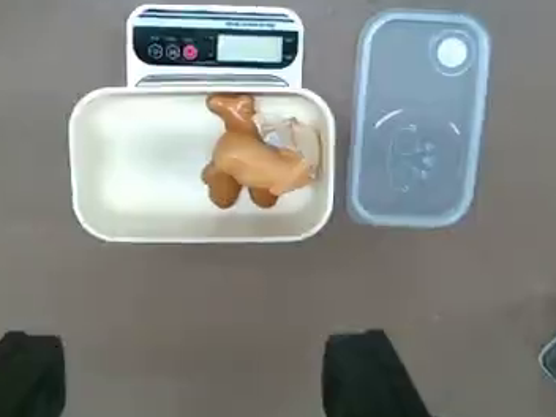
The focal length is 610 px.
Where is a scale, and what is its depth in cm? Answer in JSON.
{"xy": [177, 43], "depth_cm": 51.6}
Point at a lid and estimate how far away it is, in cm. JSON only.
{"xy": [424, 62], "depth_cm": 53.7}
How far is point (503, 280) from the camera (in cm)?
57.8
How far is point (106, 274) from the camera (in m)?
0.57
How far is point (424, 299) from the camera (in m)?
0.58
